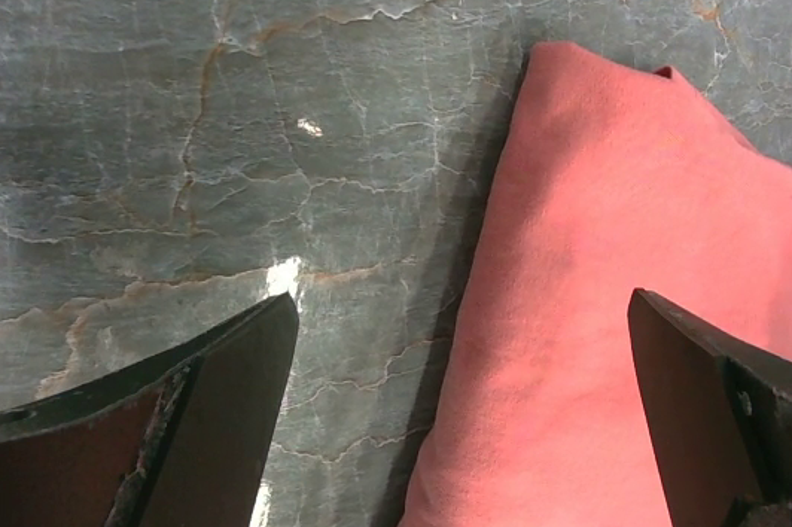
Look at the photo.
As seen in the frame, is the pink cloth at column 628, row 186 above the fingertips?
yes

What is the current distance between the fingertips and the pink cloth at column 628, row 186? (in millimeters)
76 mm

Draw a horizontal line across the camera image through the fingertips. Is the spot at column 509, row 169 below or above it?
above

